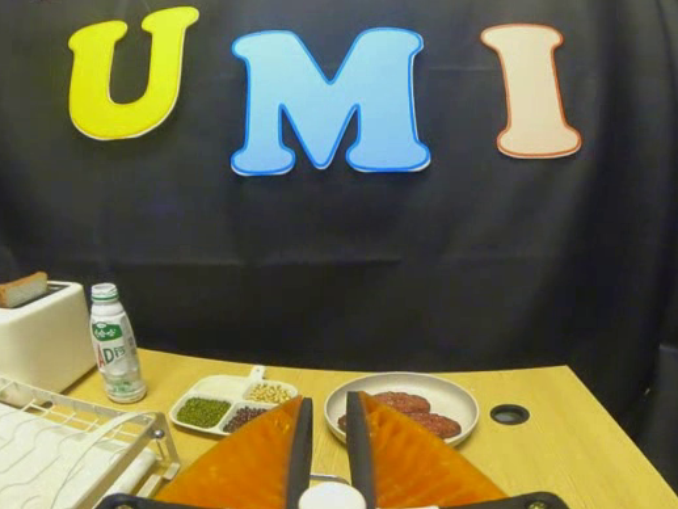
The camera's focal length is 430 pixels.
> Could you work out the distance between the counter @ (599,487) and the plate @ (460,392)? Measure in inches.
10 inches.
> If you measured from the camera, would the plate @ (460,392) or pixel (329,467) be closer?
Pixel (329,467).
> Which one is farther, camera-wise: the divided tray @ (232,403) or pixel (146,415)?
The divided tray @ (232,403).
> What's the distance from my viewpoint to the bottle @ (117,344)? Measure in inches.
20 inches.
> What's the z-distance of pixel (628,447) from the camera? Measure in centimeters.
39 centimeters.
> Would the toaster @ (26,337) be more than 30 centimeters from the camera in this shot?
Yes.
